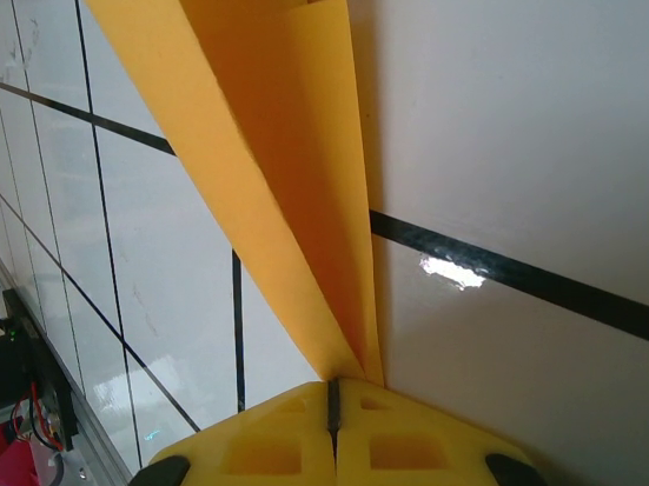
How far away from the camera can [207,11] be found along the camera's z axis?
67 millimetres

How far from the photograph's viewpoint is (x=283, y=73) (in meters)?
0.074

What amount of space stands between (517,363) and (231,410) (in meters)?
0.100

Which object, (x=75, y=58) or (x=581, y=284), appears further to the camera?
(x=75, y=58)

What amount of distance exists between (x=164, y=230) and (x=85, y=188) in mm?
81

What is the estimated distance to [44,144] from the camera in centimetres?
24.2

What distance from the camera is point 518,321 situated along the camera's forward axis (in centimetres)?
6.3

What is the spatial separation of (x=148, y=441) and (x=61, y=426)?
0.207m

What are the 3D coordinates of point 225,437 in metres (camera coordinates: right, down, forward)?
(-0.015, 0.029, 0.069)

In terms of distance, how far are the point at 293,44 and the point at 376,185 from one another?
1.03 inches

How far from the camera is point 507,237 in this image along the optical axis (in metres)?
0.062

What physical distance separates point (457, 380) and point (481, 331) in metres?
0.011

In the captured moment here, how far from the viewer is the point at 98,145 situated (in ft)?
0.585

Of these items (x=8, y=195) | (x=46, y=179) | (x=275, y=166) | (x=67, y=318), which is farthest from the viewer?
(x=8, y=195)

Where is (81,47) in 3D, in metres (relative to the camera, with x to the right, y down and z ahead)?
(-0.089, -0.071, 0.167)

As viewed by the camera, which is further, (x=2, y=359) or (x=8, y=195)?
(x=2, y=359)

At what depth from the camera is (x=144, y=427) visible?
0.222 metres

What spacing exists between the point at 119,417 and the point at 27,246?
185 mm

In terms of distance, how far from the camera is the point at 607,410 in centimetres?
5.7

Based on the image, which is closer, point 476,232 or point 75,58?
point 476,232

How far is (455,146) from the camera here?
0.211ft

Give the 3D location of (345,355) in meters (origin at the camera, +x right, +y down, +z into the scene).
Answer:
(0.004, 0.021, 0.088)

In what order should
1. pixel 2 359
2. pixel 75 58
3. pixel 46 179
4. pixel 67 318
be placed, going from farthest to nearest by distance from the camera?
pixel 2 359 > pixel 67 318 > pixel 46 179 > pixel 75 58
